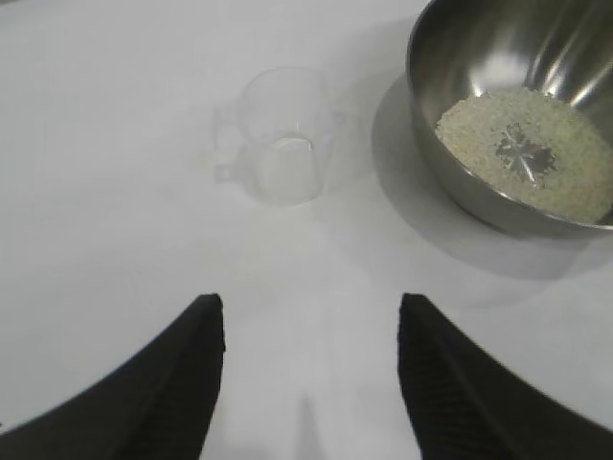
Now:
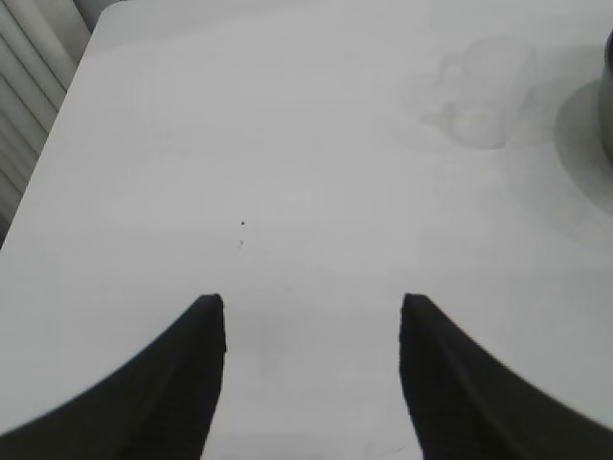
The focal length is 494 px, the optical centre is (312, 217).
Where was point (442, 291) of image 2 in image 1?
[289, 433]
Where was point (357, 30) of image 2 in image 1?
[104, 56]
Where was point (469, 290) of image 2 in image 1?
[321, 419]
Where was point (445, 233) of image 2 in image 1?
[277, 342]
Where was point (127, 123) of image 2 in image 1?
out of view
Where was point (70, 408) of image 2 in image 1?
on the gripper
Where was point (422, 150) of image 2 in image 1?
[226, 225]
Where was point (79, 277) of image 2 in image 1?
out of view
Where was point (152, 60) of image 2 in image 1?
out of view
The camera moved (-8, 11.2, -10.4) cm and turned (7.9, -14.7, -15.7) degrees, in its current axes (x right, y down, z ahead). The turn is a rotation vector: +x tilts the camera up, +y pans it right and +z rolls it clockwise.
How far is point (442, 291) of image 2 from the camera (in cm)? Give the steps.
Same point in image 1: (289, 433)
Lens distortion: small
With the camera's turn undone = (289, 433) rotated by (-7.9, 14.7, 15.7) degrees = (346, 523)
Disparity in y = 523 - 291 = 232 px
Pixels from centre = 523 - 217 = 306 px
Depth = (focal length · move down - pixels from centre · move ahead) / disparity = (494 · 11.2 - 306 · (-10.4)) / 232 = (5532.8 - (-3182.4)) / 232 = 8715.2 / 232 = 37.6 cm
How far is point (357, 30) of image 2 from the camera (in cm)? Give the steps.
Same point in image 1: (104, 56)
Lens distortion: small
With the camera's turn undone = (104, 56) rotated by (-7.9, 14.7, 15.7) degrees = (282, 107)
Disparity in y = 107 - 30 = 77 px
Pixels from centre = 107 - 217 = -110 px
Depth = (focal length · move down - pixels from centre · move ahead) / disparity = (494 · 11.2 - (-110) · (-10.4)) / 77 = (5532.8 - 1144) / 77 = 4388.8 / 77 = 57.0 cm
